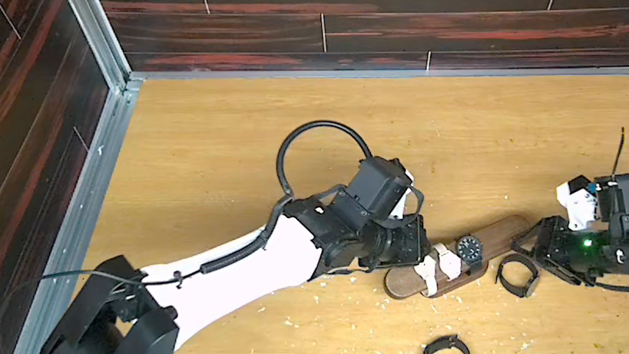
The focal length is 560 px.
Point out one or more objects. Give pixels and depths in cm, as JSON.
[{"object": "black watch by stand", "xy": [500, 276], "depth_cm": 92.4}]
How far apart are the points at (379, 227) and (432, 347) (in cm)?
26.1
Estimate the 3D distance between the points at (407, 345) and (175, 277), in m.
0.492
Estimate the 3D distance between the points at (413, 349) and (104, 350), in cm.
51.4
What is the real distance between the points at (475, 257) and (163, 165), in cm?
61.0
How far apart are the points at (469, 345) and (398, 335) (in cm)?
10.8
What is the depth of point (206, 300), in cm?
48.2
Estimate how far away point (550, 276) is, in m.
0.926
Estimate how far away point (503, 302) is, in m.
0.912
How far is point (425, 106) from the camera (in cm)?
117.4
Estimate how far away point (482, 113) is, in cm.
116.4
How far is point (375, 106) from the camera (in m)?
1.175
